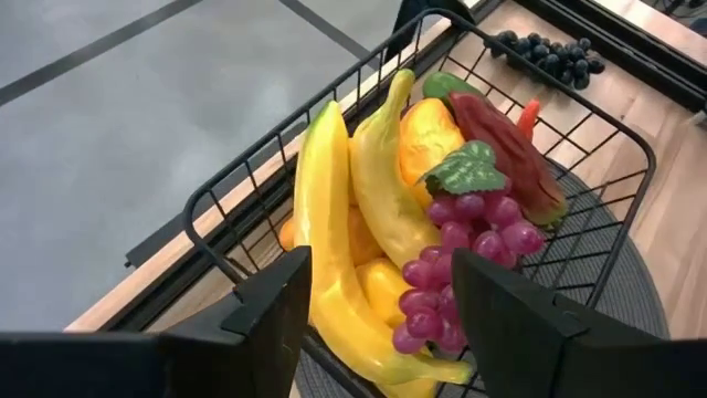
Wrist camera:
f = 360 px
Query: Panning which way, left or right, would be a mistake if you want the basket at x=586, y=266 centred in the shot?
Result: left
Query: Taking min over x of the image's centre point and the basket at x=586, y=266, which would be picked, the centre or the object?
Result: the centre
Query: Which side of centre, right or left, is the only one the green leaf is present in?
Result: right
Query: If the robot kept only the left half of the image, would the green leaf still be visible?
Result: no
